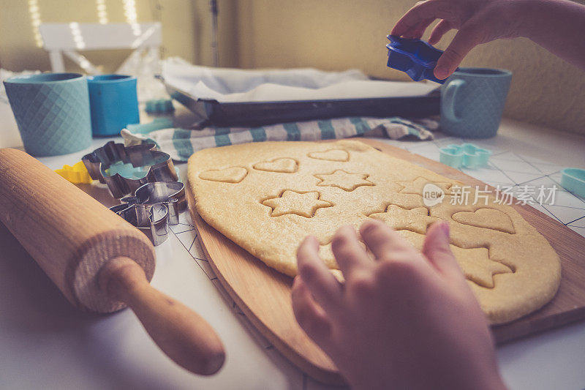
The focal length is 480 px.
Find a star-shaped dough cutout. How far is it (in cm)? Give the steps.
Pixel: (296, 203)
Edge pixels: (262, 203), (331, 203)
Apparent size = 331 − 262 = 69 px
Physical size ≈ 6.4 cm
Distance = focal length × physical size / apparent size = 480 × 6.4 / 69 = 44.5 cm
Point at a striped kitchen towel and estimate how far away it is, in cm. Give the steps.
Pixel: (277, 132)
Edge pixels: (126, 141), (437, 124)
Apparent size = √((437 − 126)² + (141 − 124)²) = 311 px
Physical size ≈ 41.2 cm
Distance = focal length × physical size / apparent size = 480 × 41.2 / 311 = 63.6 cm
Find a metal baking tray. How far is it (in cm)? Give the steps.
Pixel: (303, 109)
Edge pixels: (173, 98), (436, 107)
Apparent size = √((436 − 173)² + (107 − 98)²) = 263 px
Physical size ≈ 35.8 cm
Distance = focal length × physical size / apparent size = 480 × 35.8 / 263 = 65.3 cm
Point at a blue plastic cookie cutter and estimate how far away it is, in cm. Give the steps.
Pixel: (413, 58)
Edge pixels: (387, 44), (444, 80)
Apparent size = √((444 − 387)² + (80 − 44)²) = 67 px
Physical size ≈ 6.8 cm
Distance = focal length × physical size / apparent size = 480 × 6.8 / 67 = 48.7 cm
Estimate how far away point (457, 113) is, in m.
0.684
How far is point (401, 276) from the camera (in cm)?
27.1
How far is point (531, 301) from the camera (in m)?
0.339
